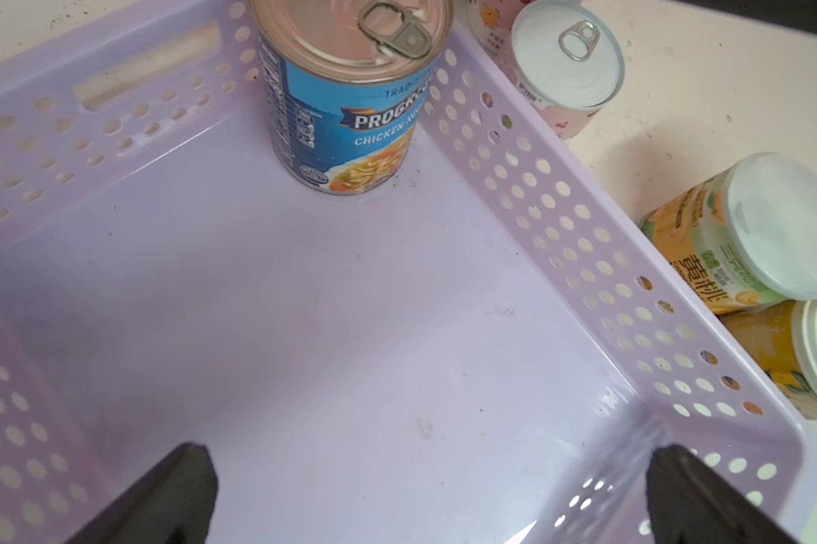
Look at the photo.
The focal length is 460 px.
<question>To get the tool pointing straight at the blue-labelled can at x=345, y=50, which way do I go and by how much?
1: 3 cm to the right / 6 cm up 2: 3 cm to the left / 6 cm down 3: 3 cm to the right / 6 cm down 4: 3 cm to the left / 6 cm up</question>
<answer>4: 3 cm to the left / 6 cm up</answer>
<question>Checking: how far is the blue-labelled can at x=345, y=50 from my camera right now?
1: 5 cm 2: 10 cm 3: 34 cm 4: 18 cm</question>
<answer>4: 18 cm</answer>
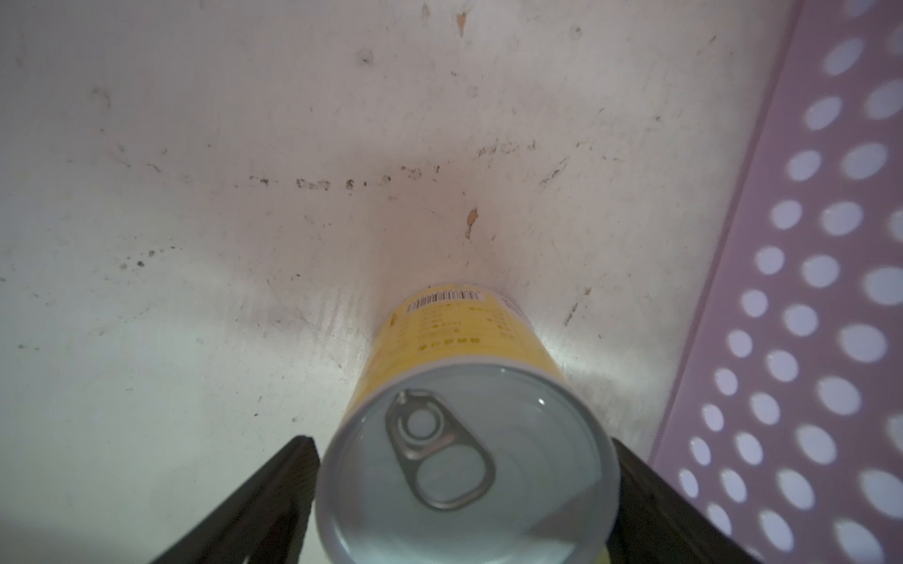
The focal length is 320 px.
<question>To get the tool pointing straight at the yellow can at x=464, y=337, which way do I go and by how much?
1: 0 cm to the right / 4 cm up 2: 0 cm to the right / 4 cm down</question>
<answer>1: 0 cm to the right / 4 cm up</answer>
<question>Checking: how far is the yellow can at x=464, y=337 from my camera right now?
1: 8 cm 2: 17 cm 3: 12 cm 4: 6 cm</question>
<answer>1: 8 cm</answer>
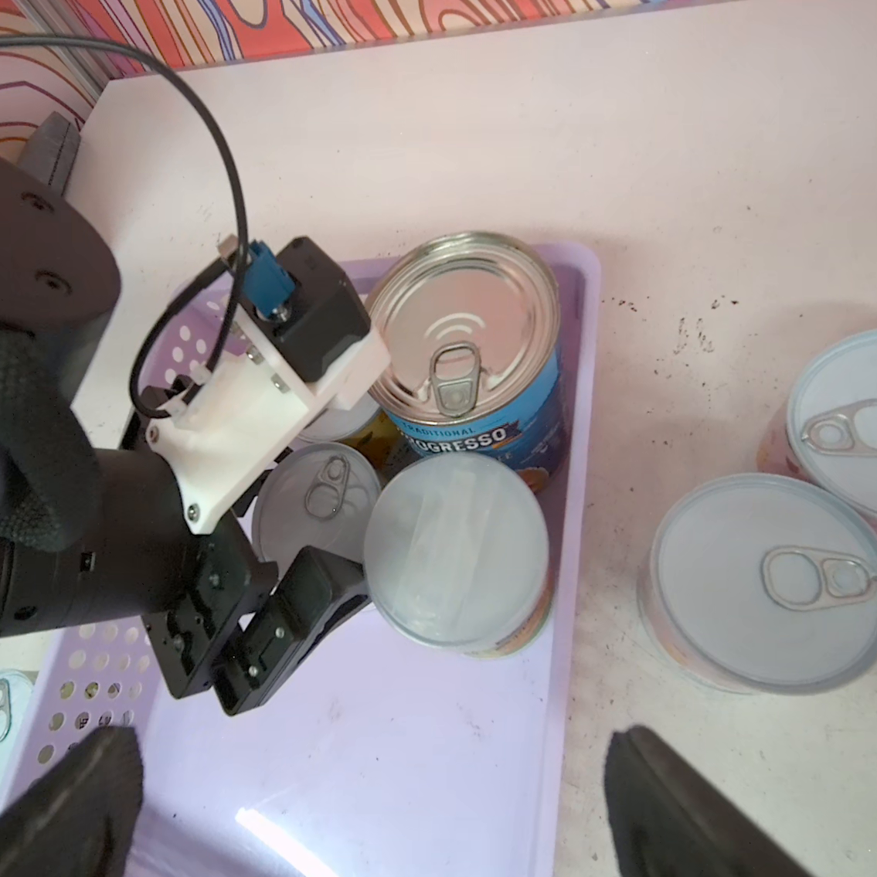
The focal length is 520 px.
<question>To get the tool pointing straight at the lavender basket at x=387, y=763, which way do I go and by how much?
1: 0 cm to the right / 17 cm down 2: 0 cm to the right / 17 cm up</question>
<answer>1: 0 cm to the right / 17 cm down</answer>
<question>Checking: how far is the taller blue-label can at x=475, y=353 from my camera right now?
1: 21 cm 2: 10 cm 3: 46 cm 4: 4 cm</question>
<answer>1: 21 cm</answer>
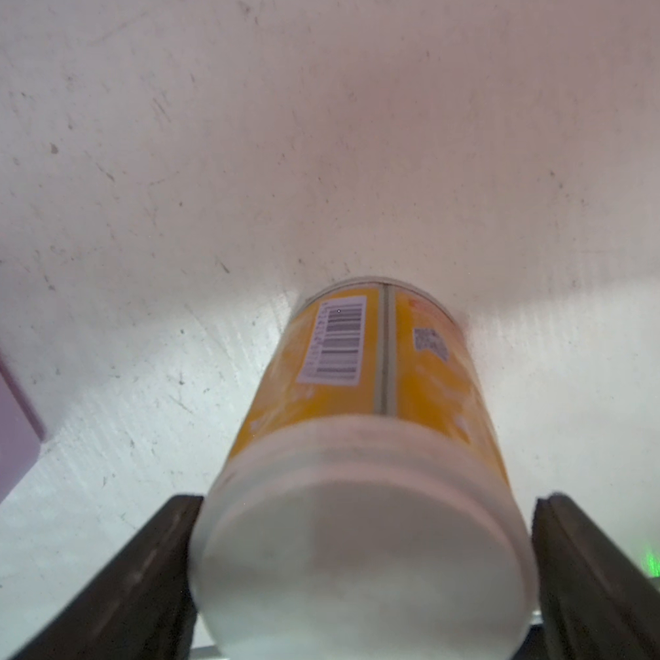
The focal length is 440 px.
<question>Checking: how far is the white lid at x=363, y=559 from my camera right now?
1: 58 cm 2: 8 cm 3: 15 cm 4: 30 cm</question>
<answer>2: 8 cm</answer>
